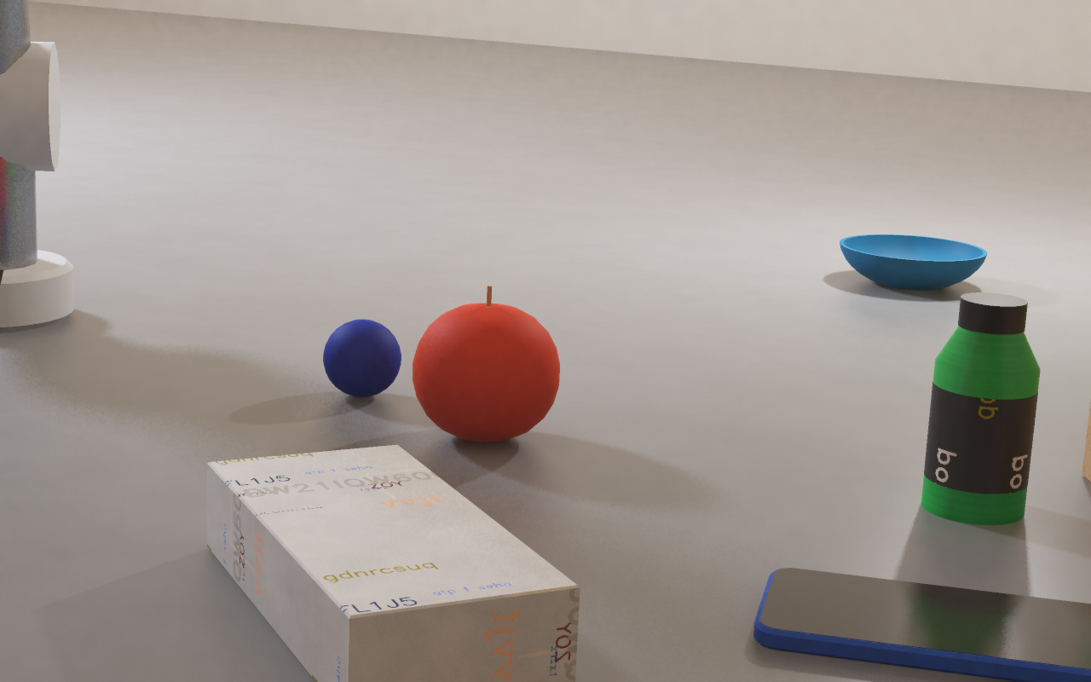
In terms of distance from the camera, does the ball at pixel (362, 358) exceed the box at pixel (388, 571)? -> yes
How much extra distance from the camera does the bowl at pixel (912, 268) have compared with the bottle at pixel (982, 415) in cm? -> 50.8
Pick the farther one: the spot at pixel (325, 420) or the spot at pixel (412, 111). -> spot at pixel (412, 111)
Can you estimate how far the box at pixel (388, 571) is from the bowl at pixel (912, 268) in cm? -> 77.4
Between the spot at pixel (505, 532) and the spot at pixel (395, 47), what's closest to the camera? -> spot at pixel (505, 532)
